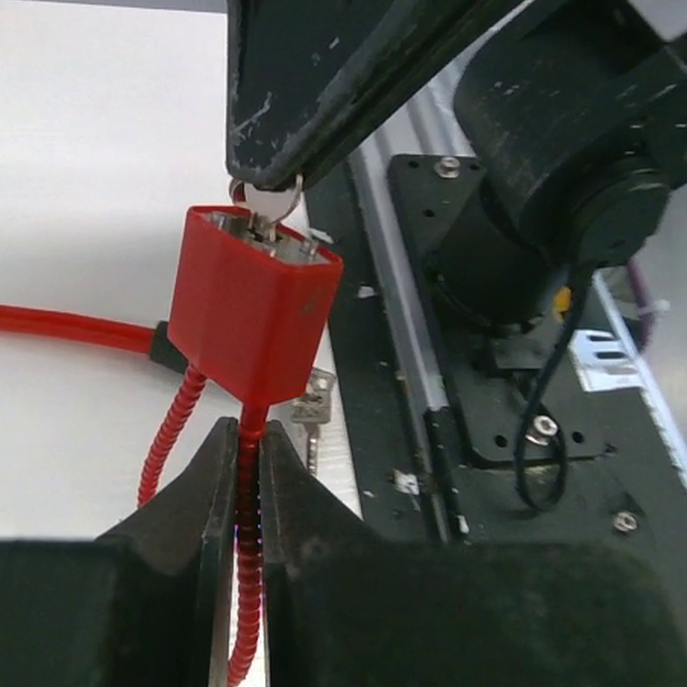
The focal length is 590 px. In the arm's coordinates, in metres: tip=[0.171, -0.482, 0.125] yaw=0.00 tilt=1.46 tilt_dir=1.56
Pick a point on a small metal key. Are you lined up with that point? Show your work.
Small metal key: pixel (313, 408)
Going straight down, the gripper lands at: (246, 429)
Error right in the image ~ 0.041 m
Error up in the image ~ 0.058 m
Image right, in the arm's axes = (cos(yaw), sin(yaw)) = (cos(0.00), sin(0.00)) = (1.000, 0.000)
Image up, in the arm's axes = (-sin(yaw), cos(yaw)) = (0.000, 1.000)
Move = error right * image right + error up * image up = 0.041 * (1.000, 0.000) + 0.058 * (0.000, 1.000) = (0.041, 0.058) m
Goal = tip + move = (0.171, -0.482) + (0.041, 0.058) = (0.212, -0.424) m
Length of the move = sqrt(0.041**2 + 0.058**2) = 0.071 m
Lined up (within 0.02 m)? 0.071 >= 0.02, so no
